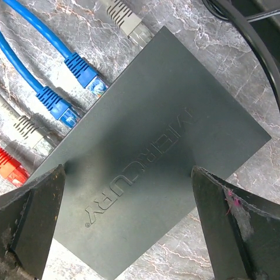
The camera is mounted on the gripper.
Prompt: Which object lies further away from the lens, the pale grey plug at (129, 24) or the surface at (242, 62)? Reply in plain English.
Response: The more distant is the surface at (242, 62).

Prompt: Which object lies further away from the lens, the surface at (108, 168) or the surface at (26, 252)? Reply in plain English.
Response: The more distant is the surface at (108, 168).

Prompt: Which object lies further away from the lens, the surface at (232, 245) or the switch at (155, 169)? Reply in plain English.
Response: The more distant is the switch at (155, 169).

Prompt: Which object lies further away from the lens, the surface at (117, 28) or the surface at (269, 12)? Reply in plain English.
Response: The more distant is the surface at (117, 28).

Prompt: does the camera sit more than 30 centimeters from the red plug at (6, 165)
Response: no

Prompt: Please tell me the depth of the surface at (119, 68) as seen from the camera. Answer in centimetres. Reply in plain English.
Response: Roughly 16.4 centimeters from the viewpoint.

